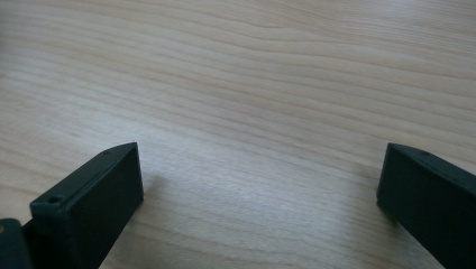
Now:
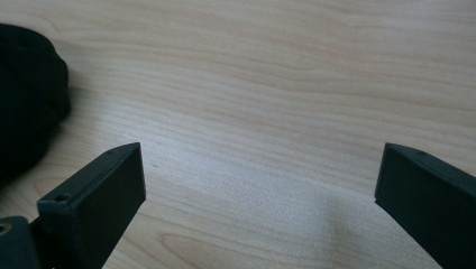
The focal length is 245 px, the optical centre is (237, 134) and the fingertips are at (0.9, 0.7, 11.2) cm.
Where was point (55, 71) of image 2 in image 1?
out of view
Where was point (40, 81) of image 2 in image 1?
out of view
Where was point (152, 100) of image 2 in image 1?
[80, 55]
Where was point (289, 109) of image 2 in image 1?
[251, 70]
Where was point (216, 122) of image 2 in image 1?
[159, 83]
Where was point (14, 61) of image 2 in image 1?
out of view
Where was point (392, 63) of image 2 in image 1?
[371, 25]
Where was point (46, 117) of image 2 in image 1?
out of view
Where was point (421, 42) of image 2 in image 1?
[403, 4]
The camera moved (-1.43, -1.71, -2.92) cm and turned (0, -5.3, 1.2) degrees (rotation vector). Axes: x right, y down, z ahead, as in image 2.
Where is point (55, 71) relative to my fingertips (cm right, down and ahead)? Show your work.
Match in image 1: out of view, so can't triangulate
Depth by eye: about 15.7 cm
Right of the camera: about -11.8 cm
Down from the camera: about -4.1 cm
Offset = (right, down, depth) - fingertips = (-11.8, -4.1, 15.7) - (0.9, 0.7, 11.2) = (-12.7, -4.8, 4.5) cm
If I closed now, would that point be between the fingertips? no
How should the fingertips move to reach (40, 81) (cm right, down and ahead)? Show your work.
Match in image 1: out of view, so can't triangulate
Depth by eye: about 14.8 cm
Right of the camera = (x - centre x) * depth / focal length = (40 - 237) * 14.8 / 245 = -11.9 cm
Down from the camera = (y - centre y) * depth / focal length = (81 - 134) * 14.8 / 245 = -3.2 cm
Offset = (right, down, depth) - fingertips = (-11.9, -3.2, 14.8) - (0.9, 0.7, 11.2) = (-12.8, -3.9, 3.6) cm
If I closed now, would that point be between the fingertips? no
